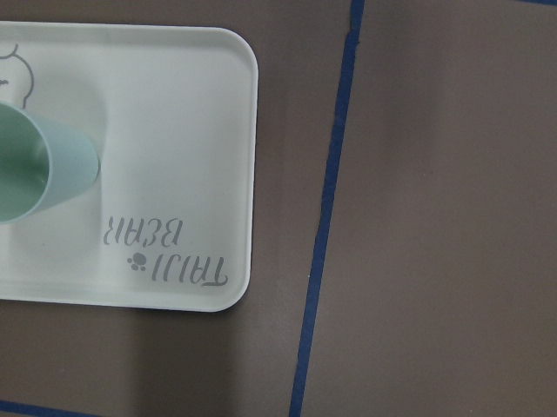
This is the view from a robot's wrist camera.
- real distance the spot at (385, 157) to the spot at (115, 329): 268 mm
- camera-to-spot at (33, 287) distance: 337 mm
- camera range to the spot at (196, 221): 329 mm
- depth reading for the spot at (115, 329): 342 mm
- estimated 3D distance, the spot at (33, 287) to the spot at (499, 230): 388 mm
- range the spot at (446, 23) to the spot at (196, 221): 250 mm
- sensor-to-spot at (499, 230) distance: 324 mm
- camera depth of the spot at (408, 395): 341 mm
